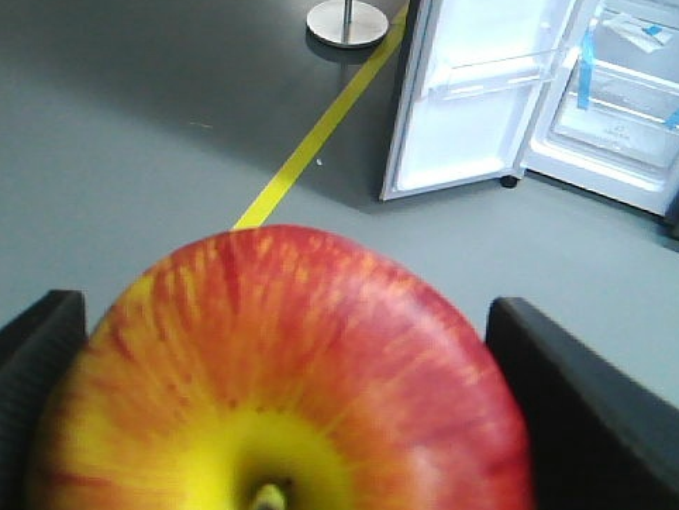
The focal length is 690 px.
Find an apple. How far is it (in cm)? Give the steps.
Location: (278, 382)
Opposite edges: (64, 378), (502, 378)
Size in the image = 502 - 64 = 438 px
True size ≈ 6.0 cm
Distance from the camera = focal length · true size / size in the image = 690 · 6.0 / 438 = 9.5 cm
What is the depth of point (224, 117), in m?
1.950
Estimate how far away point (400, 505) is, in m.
0.081
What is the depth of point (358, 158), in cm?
183.9
